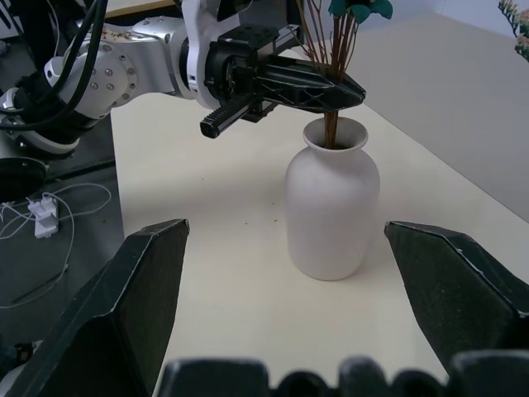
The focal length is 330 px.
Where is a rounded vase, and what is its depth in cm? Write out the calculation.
Position in the image: (333, 210)
Opposite edges: (284, 199), (378, 199)
Apparent size = 378 - 284 = 94 px
Actual size ≈ 7.5 cm
Depth = focal length × actual size / apparent size = 330 × 7.5 / 94 = 26.3 cm
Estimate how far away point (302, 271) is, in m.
0.32
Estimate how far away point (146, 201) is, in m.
0.40
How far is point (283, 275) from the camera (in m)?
0.32
